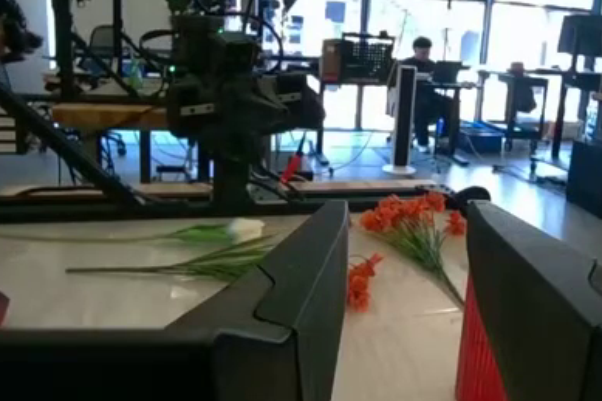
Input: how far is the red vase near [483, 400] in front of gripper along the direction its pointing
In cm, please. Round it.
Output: 18 centimetres
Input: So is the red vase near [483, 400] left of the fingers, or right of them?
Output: right
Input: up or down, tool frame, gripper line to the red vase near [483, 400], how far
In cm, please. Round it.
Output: down 25 centimetres
